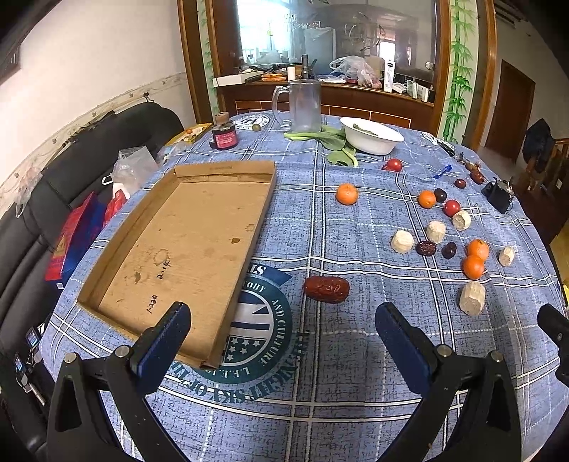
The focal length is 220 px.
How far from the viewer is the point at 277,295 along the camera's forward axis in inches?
8.57

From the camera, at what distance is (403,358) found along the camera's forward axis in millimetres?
71

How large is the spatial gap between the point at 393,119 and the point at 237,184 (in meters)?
0.884

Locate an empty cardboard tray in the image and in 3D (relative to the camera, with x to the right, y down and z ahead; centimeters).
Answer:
[185,241], at (-13.2, 0.4, 27.4)

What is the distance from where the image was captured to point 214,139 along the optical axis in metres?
0.468

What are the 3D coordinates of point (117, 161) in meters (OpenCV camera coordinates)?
(-0.612, -0.287, 0.598)

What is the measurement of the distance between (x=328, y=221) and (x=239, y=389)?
22.6 cm

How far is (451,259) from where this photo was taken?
23.3 cm

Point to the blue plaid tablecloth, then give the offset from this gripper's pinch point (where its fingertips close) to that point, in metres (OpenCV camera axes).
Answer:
(337, 373), offset (0.047, 0.081, 0.028)

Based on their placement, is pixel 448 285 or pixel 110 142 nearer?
pixel 448 285

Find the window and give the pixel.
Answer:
(263, 28)

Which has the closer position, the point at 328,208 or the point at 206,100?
the point at 328,208

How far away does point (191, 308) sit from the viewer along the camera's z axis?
207mm

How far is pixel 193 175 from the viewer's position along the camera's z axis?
1.212ft

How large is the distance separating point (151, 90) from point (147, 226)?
4.675 feet

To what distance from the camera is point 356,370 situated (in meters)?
0.158

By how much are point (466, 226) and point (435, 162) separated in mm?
252

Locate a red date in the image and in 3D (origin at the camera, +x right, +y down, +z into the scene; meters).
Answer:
(327, 289), at (0.042, 0.047, 0.200)

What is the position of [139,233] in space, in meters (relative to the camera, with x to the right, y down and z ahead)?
(-0.227, -0.009, 0.291)

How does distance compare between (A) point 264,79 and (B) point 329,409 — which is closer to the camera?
(B) point 329,409

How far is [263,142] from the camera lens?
1.589ft
